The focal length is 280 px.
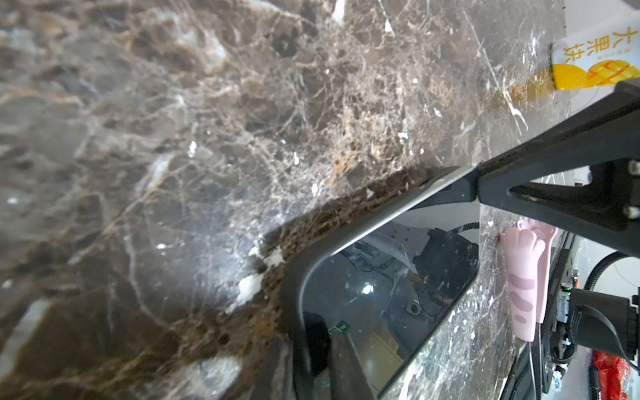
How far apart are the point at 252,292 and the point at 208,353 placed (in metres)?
0.02

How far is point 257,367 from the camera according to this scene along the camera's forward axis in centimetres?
9.4

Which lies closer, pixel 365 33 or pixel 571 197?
pixel 365 33

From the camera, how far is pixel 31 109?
0.06 metres

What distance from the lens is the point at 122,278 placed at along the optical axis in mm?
68

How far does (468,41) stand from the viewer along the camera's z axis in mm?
201

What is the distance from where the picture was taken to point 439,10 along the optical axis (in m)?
0.17

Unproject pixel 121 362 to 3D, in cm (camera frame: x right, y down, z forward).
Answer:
(-4.9, 3.7, 6.8)

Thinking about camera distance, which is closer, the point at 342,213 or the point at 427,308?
the point at 342,213

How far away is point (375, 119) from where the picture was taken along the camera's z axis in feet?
0.43

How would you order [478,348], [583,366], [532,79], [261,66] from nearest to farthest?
[261,66]
[478,348]
[532,79]
[583,366]

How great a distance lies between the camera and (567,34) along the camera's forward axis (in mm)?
456

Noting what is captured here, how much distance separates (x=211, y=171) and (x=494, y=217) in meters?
0.24

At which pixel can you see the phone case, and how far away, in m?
(297, 286), 0.092 m

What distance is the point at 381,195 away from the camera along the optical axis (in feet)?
0.45

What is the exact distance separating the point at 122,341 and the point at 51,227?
0.099 ft

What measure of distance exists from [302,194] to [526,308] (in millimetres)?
247

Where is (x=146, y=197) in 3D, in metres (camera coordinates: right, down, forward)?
(-0.045, -0.001, 0.070)
